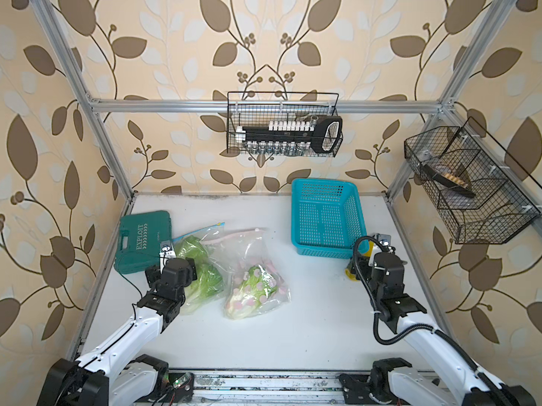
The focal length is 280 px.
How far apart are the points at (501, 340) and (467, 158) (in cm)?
51.0
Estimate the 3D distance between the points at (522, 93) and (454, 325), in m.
0.698
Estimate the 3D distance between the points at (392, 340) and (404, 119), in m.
0.796
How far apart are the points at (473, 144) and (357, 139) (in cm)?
35.7
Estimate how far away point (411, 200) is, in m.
1.159
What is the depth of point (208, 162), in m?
1.138
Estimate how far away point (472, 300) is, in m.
0.830
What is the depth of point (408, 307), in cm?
60.6
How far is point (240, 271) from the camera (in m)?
0.863
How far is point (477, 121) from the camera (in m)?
0.778
